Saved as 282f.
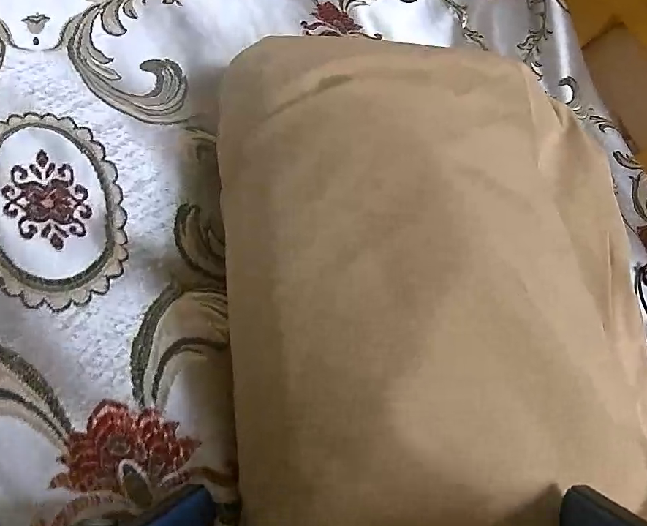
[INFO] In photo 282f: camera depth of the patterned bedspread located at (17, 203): 16.7 centimeters
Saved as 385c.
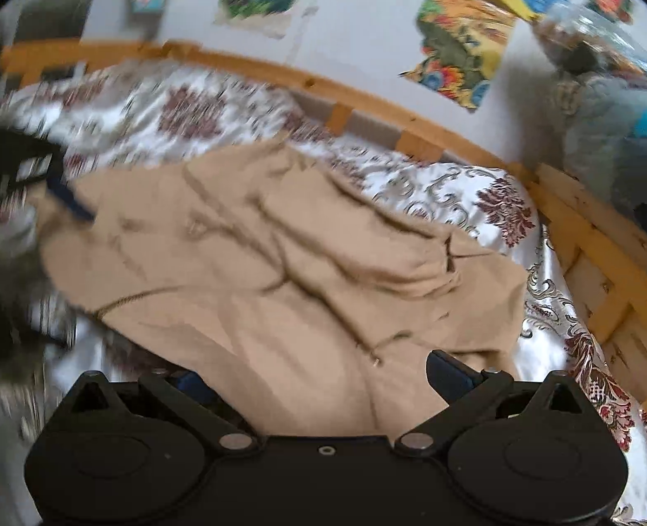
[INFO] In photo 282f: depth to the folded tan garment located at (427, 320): 14.5 centimeters
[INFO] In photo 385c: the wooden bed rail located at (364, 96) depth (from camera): 76.0 centimeters
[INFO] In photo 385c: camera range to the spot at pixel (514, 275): 41.0 centimeters
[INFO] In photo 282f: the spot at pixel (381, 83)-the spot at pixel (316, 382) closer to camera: the spot at pixel (316, 382)
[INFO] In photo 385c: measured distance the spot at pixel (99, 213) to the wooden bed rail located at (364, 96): 73.1 centimeters
